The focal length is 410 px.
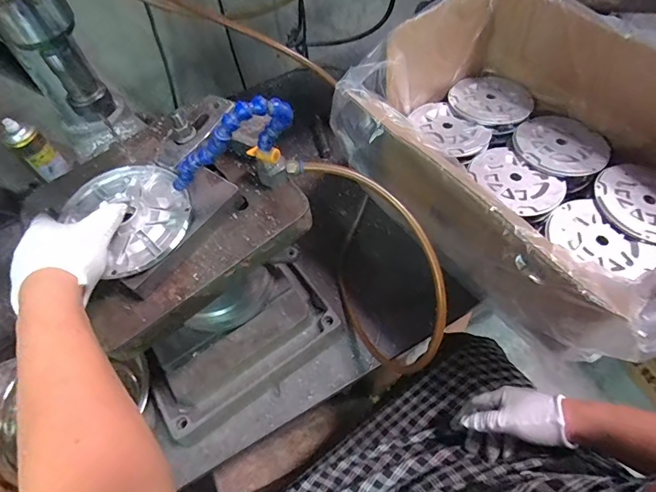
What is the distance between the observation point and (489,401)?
1.721ft

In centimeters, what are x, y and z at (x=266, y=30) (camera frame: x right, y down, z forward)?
(-18.0, -62.7, 120.0)

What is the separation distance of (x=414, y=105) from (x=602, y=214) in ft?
1.120

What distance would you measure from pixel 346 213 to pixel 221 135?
1.693 ft

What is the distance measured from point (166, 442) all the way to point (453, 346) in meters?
0.500

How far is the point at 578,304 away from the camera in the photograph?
404 millimetres

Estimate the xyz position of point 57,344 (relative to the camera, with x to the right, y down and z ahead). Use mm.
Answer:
(-195, 71, 299)

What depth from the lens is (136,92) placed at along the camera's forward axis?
1.122 meters

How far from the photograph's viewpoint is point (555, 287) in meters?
0.416

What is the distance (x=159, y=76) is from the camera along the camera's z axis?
44.87 inches

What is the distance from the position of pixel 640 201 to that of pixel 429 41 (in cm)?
38.2

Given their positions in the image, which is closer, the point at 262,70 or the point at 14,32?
the point at 14,32

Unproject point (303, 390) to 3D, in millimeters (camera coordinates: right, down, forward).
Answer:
(-39, 233, 666)

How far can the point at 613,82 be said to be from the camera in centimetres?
59.2

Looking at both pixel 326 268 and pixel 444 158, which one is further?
pixel 326 268

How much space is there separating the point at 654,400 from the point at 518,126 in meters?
0.956

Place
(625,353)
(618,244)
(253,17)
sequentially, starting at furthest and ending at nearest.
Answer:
(253,17), (618,244), (625,353)

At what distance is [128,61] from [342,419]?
105.7 centimetres

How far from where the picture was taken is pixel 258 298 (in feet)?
2.179

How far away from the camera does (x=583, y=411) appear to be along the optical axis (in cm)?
46.5

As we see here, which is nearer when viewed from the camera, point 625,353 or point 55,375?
point 55,375

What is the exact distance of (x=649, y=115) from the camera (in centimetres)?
56.7

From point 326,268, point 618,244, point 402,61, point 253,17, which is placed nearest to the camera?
point 618,244
